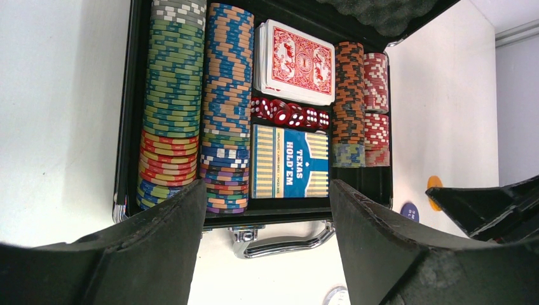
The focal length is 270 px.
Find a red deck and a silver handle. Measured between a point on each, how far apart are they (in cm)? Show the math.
Red deck: at (299, 60), depth: about 27.1 cm
Silver handle: at (285, 241), depth: about 28.5 cm
Difference across the image: about 18.5 cm
Depth difference = 28.5 - 27.1 = 1.4 cm
Distance = sqrt(difference across the image^2 + depth difference^2) = sqrt(18.5^2 + 1.4^2) = 18.6 cm
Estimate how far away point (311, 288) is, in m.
0.30
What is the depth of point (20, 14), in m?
0.18
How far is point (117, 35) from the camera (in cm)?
20.8
